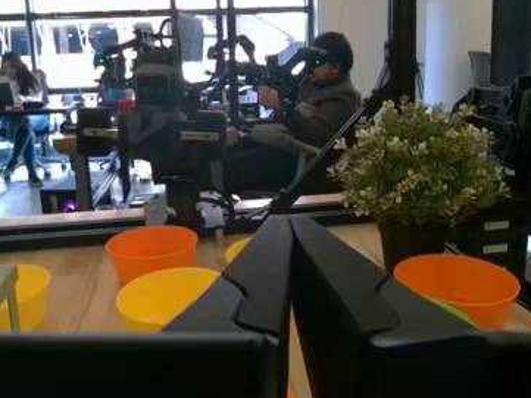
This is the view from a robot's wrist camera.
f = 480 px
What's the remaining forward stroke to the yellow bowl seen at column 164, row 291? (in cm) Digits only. 35
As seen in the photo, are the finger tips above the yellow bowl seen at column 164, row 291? yes
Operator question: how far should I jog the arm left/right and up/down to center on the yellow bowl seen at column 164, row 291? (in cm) left 10, down 26
